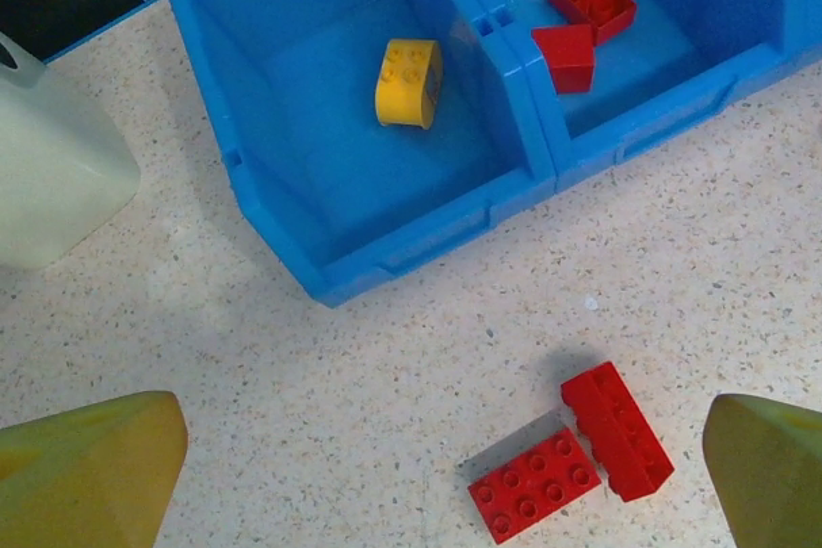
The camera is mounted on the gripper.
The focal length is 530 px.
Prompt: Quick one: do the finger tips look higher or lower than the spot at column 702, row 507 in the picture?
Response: In the picture, the finger tips appear higher than the spot at column 702, row 507.

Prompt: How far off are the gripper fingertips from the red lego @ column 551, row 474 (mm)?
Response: About 215 millimetres straight-line.

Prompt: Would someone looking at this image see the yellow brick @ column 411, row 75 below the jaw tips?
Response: No.

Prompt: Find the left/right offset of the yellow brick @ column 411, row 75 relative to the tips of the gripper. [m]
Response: 0.021 metres to the left, more or less.

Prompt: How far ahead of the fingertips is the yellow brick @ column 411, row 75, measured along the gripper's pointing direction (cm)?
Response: I'd say 28.5 centimetres.

